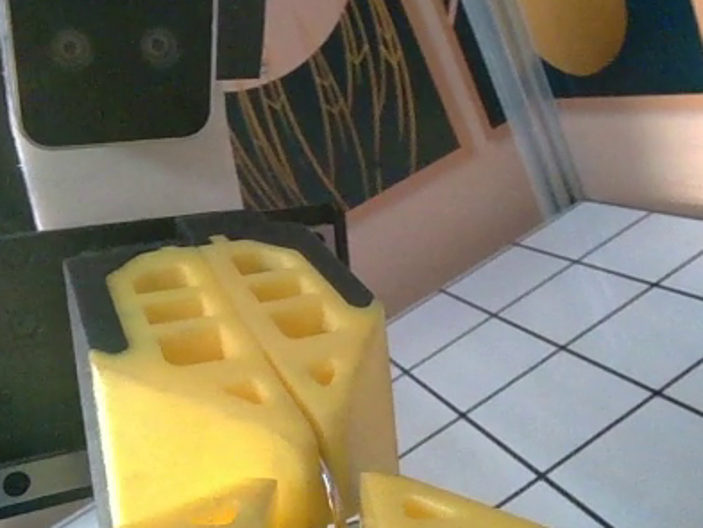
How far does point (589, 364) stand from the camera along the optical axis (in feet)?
1.801

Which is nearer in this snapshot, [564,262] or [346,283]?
[346,283]

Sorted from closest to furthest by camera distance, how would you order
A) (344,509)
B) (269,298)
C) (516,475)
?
1. (344,509)
2. (269,298)
3. (516,475)

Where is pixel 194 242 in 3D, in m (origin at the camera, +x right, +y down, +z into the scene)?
(-0.033, -0.005, 0.146)

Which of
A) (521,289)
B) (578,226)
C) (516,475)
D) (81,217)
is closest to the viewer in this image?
(81,217)

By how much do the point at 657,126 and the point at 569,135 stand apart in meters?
0.132

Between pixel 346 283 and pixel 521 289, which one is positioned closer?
pixel 346 283

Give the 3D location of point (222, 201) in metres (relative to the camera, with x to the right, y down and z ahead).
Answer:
(-0.032, -0.016, 0.174)

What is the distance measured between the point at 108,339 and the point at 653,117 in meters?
0.680

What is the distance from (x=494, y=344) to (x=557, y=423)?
5.12 inches

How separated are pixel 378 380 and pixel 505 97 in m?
0.747

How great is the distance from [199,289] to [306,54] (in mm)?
641

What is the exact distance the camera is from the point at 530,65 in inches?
31.21

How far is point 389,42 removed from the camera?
2.488 feet

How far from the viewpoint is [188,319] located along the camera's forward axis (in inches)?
4.62

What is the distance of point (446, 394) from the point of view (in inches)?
23.35

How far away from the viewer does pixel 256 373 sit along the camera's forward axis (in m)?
0.105

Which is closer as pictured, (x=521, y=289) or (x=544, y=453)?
(x=544, y=453)

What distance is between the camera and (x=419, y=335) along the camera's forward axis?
697mm

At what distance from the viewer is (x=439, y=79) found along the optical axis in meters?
0.787

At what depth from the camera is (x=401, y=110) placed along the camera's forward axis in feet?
2.551

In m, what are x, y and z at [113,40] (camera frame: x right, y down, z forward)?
(-0.050, -0.047, 0.145)

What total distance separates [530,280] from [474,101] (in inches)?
9.02
